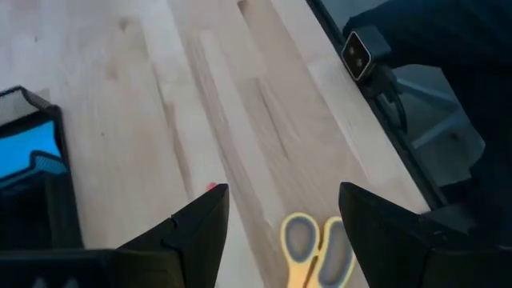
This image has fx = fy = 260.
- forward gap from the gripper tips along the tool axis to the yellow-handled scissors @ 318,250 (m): 0.107
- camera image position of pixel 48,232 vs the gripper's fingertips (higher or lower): lower
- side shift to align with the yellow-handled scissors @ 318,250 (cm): 4.8 to the right
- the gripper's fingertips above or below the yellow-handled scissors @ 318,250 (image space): above
